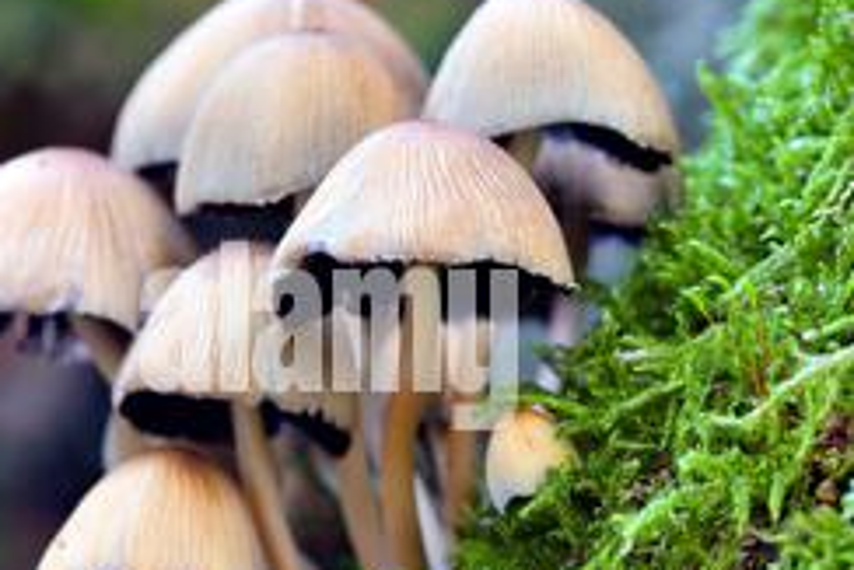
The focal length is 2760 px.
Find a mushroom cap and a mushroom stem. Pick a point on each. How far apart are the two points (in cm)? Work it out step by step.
Mushroom cap: pixel (225, 40), depth ≈ 30.2 cm
Mushroom stem: pixel (288, 550), depth ≈ 28.9 cm
Gap across the image ≈ 5.6 cm
Depth gap = 30.2 − 28.9 = 1.3 cm
Distance = √(gap across the image² + depth gap²) = √(5.6² + 1.3²) = 5.7 cm
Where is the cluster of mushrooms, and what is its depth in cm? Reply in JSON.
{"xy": [267, 379], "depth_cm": 27.1}
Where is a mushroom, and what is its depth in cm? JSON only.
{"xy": [435, 236], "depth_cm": 25.2}
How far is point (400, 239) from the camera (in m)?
0.251
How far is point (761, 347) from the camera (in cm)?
25.0
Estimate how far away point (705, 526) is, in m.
0.245
